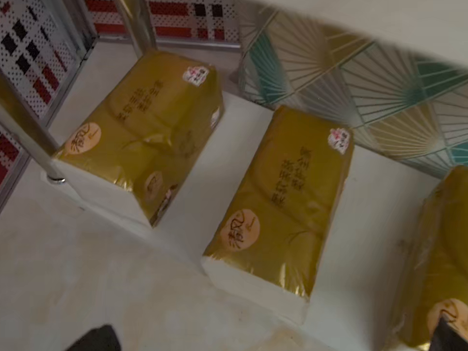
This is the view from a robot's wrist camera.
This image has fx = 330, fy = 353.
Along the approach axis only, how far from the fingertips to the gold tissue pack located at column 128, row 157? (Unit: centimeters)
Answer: 18.4
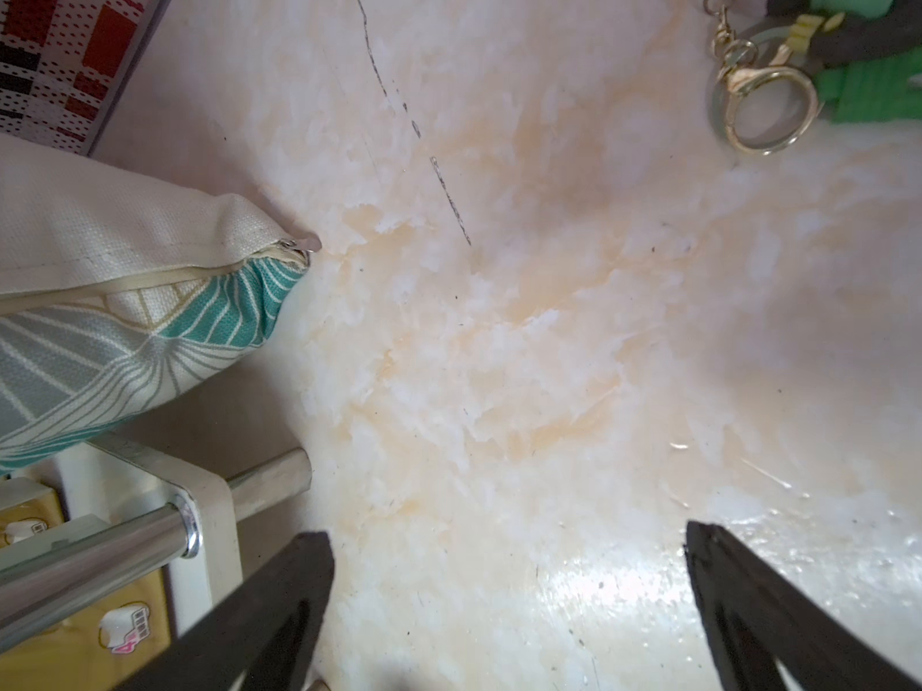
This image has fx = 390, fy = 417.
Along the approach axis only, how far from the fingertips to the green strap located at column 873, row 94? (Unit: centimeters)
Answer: 5.7
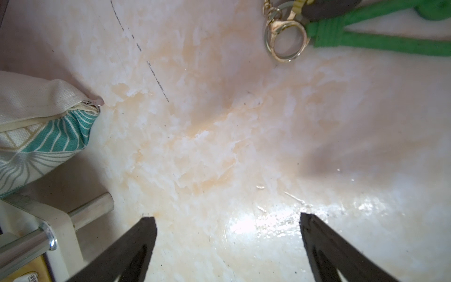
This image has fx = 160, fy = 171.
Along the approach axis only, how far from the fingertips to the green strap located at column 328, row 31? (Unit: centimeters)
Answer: 4.6
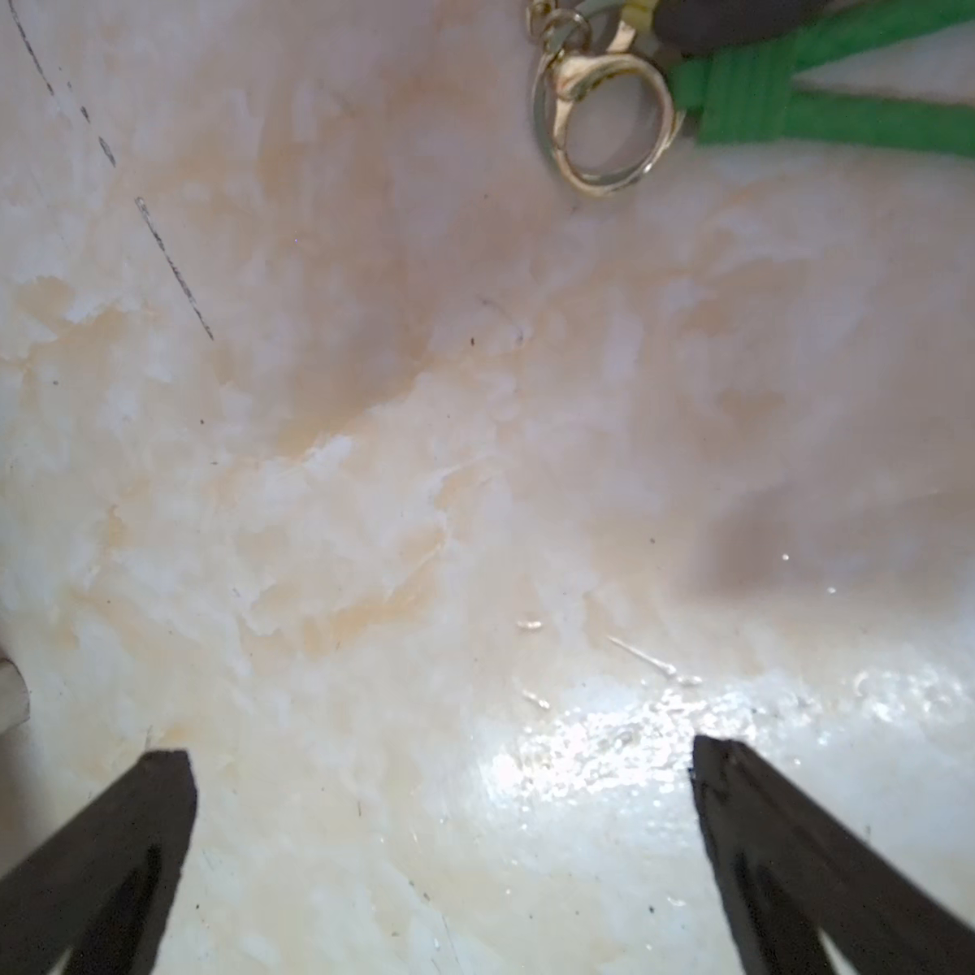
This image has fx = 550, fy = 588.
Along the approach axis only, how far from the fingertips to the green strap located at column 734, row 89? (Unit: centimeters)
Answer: 5.1
